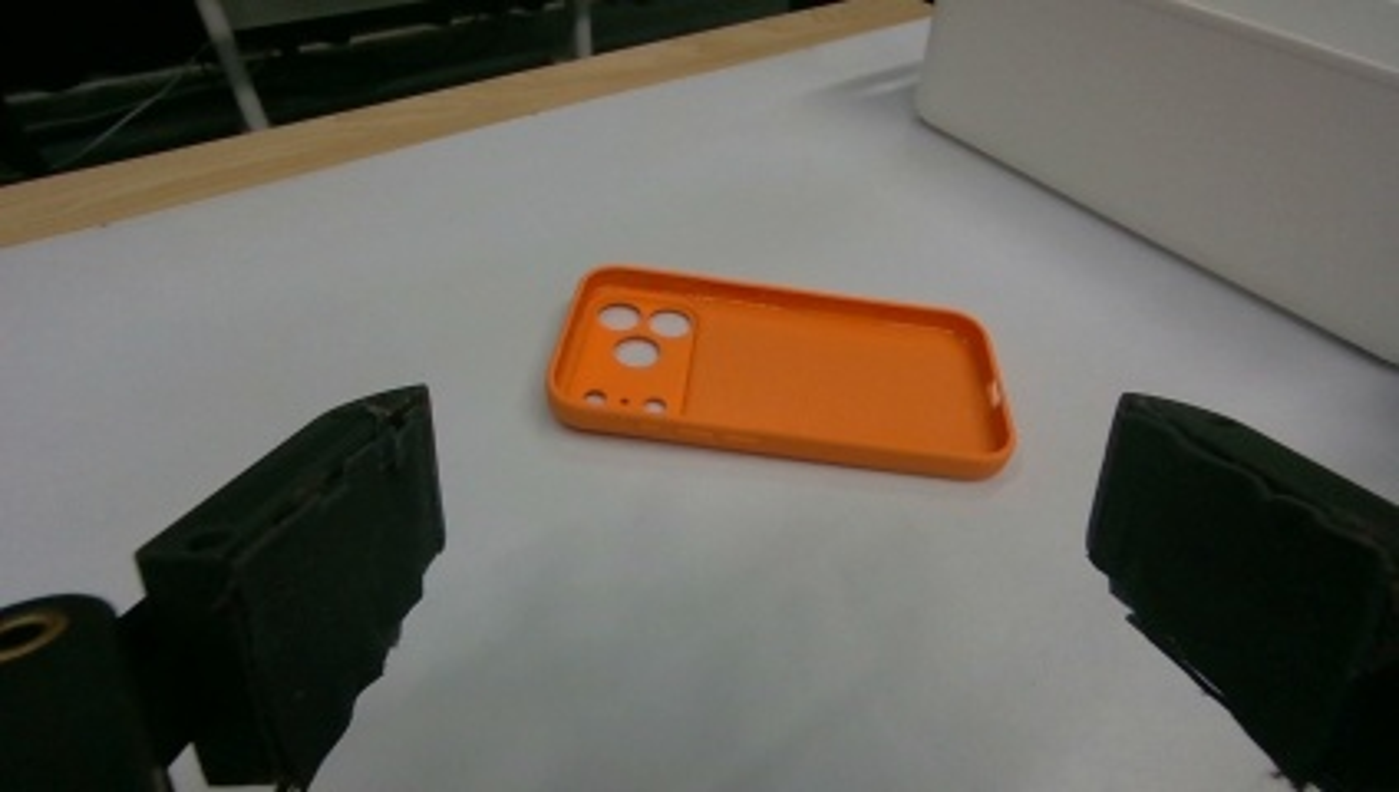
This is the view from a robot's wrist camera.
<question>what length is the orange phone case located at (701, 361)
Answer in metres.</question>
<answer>0.155 m</answer>
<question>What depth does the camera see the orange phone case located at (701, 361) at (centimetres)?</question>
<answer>25.7 cm</answer>
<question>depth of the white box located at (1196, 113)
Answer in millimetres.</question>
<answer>288 mm</answer>
